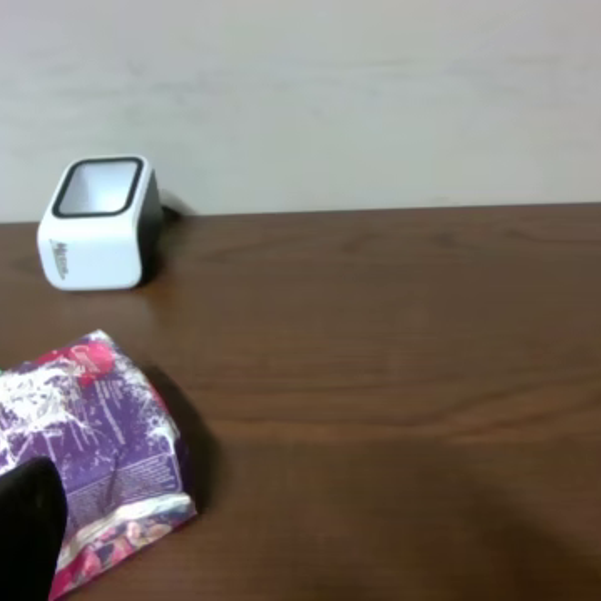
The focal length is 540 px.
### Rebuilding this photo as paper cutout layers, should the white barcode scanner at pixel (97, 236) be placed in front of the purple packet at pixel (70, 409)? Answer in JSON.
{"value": "no"}

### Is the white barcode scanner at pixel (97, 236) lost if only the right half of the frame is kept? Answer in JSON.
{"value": "yes"}

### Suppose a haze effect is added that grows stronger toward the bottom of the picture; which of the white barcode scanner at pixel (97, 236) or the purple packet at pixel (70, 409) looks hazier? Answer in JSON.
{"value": "the purple packet"}

